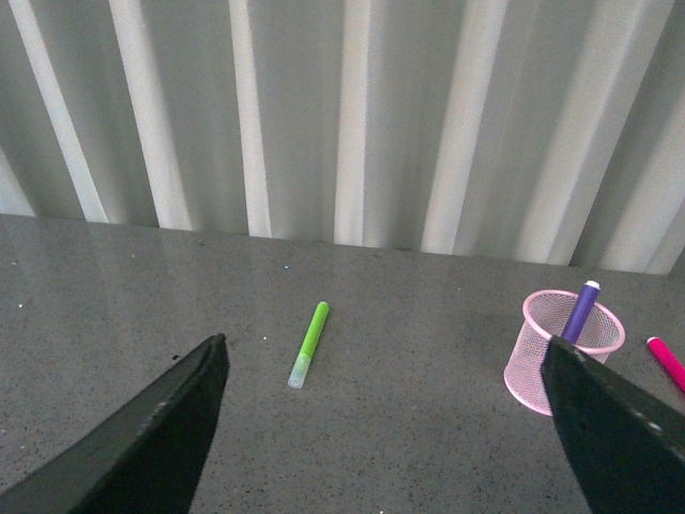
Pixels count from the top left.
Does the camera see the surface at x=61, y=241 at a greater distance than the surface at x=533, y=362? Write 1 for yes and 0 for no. 1
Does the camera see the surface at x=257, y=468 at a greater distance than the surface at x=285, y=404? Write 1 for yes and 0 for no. 0
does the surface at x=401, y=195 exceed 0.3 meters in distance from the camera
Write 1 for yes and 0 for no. 1
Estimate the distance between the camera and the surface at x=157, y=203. 0.701 meters.
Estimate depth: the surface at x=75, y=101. 0.616 meters.
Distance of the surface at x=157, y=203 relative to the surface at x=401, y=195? 0.398 meters.
